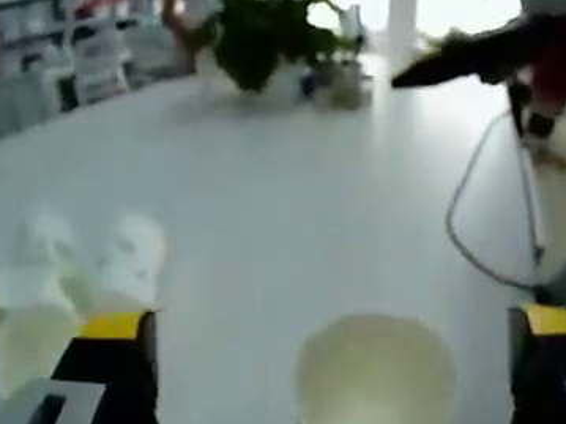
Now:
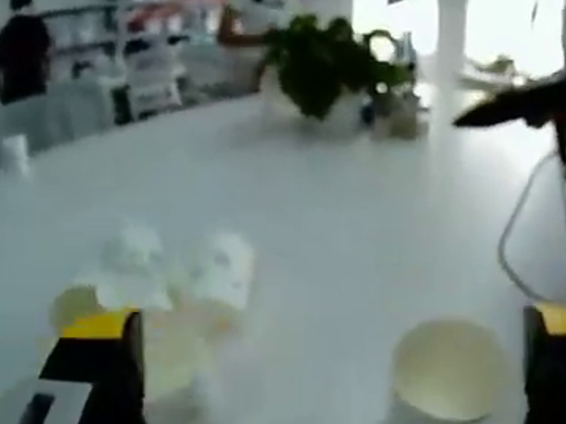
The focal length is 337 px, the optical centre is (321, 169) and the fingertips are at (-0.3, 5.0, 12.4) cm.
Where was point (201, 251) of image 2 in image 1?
[107, 238]
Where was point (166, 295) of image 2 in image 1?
[60, 288]
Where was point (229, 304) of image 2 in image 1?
[132, 296]
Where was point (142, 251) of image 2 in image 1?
[48, 241]
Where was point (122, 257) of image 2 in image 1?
[29, 249]
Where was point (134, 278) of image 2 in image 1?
[41, 271]
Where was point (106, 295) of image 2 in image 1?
[1, 292]
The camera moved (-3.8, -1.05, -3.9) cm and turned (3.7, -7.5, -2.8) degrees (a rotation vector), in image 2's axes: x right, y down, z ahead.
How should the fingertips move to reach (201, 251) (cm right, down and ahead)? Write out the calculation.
Same point in image 1: (107, 238)
Lens distortion: too large to triangulate
Depth by eye ~ 29.9 cm
Right of the camera ~ -11.5 cm
Down from the camera ~ 7.8 cm
Offset = (right, down, depth) - fingertips = (-11.5, 7.8, 29.9) - (-0.3, 5.0, 12.4) = (-11.2, 2.8, 17.5) cm
Between the fingers? no
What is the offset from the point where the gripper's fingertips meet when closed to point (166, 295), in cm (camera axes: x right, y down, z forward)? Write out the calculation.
Same point in image 1: (60, 288)
Lens distortion: too large to triangulate
Depth by eye ~ 21.7 cm
Right of the camera ~ -11.5 cm
Down from the camera ~ 9.3 cm
Offset = (right, down, depth) - fingertips = (-11.5, 9.3, 21.7) - (-0.3, 5.0, 12.4) = (-11.2, 4.3, 9.3) cm
Between the fingers? no
